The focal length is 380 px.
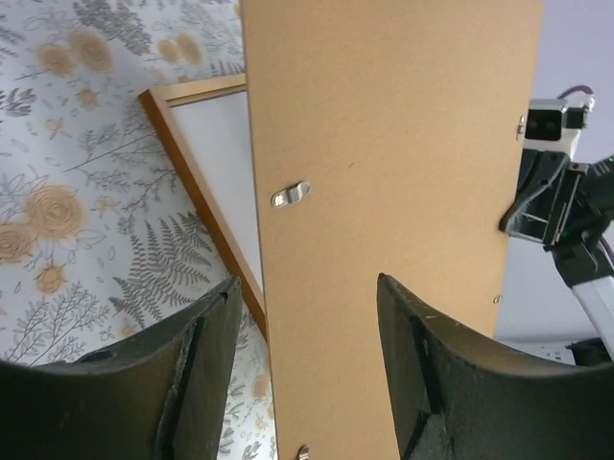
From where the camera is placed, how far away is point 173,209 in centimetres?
41.0

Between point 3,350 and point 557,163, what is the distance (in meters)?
0.519

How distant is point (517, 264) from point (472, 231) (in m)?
0.650

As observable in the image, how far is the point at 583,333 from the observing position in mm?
887

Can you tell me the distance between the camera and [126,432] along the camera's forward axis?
0.060 metres

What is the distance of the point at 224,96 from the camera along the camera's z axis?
528mm

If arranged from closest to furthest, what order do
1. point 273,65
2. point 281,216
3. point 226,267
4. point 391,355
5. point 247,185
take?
point 391,355, point 273,65, point 281,216, point 226,267, point 247,185

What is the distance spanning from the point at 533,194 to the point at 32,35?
492mm

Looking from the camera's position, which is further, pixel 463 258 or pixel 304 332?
pixel 463 258

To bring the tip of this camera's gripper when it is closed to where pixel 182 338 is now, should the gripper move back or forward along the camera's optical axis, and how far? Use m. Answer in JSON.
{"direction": "back", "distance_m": 0.066}

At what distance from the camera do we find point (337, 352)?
0.241 m

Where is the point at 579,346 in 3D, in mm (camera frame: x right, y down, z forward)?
(447, 193, 622)

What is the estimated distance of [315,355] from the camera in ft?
0.756

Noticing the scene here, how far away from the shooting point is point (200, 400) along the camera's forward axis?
3.67 inches

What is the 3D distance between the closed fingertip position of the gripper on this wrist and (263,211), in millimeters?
50

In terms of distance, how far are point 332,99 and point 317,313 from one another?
0.396 feet

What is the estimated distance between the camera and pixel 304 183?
0.193m

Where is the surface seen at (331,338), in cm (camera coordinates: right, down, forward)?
(1.2, 6.7, 23.5)

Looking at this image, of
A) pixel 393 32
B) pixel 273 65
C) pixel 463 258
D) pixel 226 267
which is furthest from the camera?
pixel 226 267

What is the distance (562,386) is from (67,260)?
35.1cm

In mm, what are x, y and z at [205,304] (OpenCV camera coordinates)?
(-30, 21, 107)

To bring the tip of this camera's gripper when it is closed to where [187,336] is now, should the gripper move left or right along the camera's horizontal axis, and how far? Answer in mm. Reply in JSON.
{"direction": "left", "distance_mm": 26}

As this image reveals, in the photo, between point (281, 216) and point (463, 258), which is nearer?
point (281, 216)

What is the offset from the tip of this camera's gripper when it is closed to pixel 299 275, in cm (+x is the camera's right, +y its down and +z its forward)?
(-0.5, 0.5, 5.8)

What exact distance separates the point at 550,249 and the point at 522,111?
22.5 centimetres

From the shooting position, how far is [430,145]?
0.257m

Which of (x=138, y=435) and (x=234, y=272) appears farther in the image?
(x=234, y=272)
